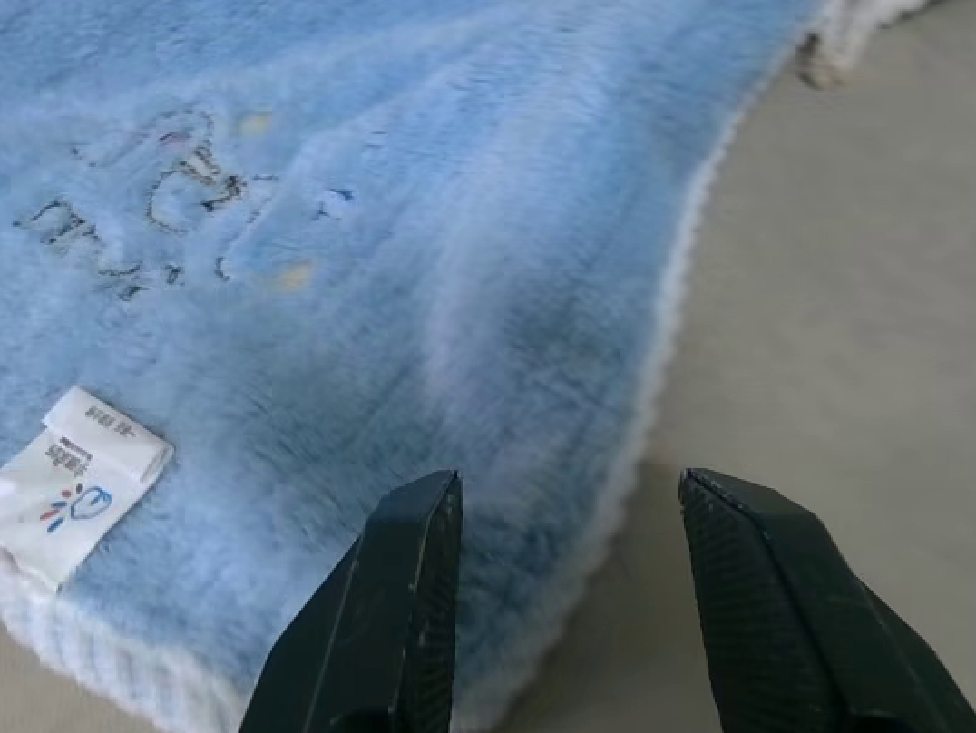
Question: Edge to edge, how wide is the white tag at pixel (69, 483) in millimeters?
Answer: To fit around the white tag at pixel (69, 483), the fingers should spread 26 mm.

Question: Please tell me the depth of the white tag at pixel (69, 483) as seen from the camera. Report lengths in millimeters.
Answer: In camera coordinates, the white tag at pixel (69, 483) has a depth of 112 mm.

